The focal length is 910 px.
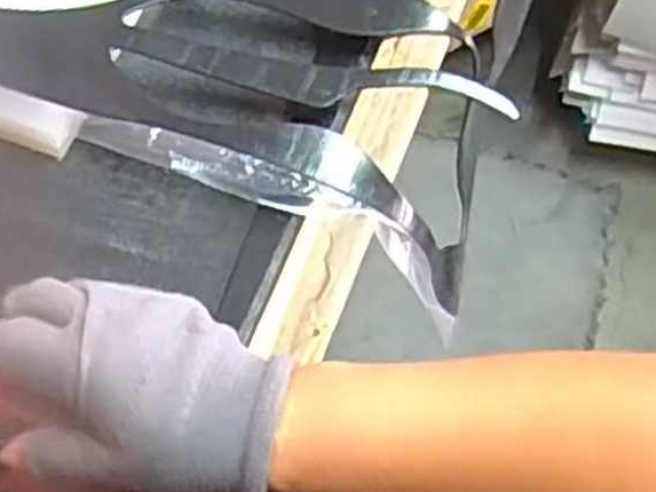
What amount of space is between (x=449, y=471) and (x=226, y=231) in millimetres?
189

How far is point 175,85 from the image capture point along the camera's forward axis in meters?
0.484

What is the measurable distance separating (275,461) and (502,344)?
3.478 feet

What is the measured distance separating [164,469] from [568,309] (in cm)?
116.2

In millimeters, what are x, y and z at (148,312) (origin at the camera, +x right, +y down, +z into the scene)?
(-70, 26, 352)

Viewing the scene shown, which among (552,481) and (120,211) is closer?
(552,481)

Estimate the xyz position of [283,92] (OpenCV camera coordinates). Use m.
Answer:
(-0.023, -0.080, 0.475)

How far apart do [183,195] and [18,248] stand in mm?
86

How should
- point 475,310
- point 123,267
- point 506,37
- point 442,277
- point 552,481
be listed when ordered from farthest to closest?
1. point 475,310
2. point 506,37
3. point 442,277
4. point 123,267
5. point 552,481

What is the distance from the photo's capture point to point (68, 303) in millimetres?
341

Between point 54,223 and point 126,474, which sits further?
point 54,223

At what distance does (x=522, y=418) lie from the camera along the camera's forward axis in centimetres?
30.7

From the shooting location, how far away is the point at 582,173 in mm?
1526

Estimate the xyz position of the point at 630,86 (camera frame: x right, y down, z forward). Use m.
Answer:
(0.446, -0.235, 1.390)

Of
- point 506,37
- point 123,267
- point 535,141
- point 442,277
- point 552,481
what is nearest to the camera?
point 552,481

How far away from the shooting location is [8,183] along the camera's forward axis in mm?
454

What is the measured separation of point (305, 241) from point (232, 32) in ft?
0.448

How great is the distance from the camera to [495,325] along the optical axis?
135.6 cm

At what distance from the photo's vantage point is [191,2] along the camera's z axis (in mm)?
502

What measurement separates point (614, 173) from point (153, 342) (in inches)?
50.95

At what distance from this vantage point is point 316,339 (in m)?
0.423

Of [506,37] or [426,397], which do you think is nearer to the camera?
[426,397]

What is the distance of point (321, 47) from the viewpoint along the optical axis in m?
0.501
